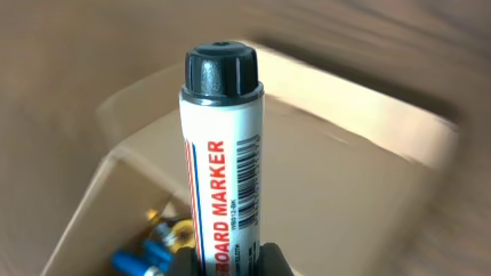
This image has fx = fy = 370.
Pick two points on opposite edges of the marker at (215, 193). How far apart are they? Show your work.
Actual span ≈ 1.3 cm
Edges: (191, 193), (258, 193)
Apparent span = 258 - 191 = 67 px
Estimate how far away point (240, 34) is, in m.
0.38
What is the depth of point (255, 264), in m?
0.08
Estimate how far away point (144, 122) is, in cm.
39.8
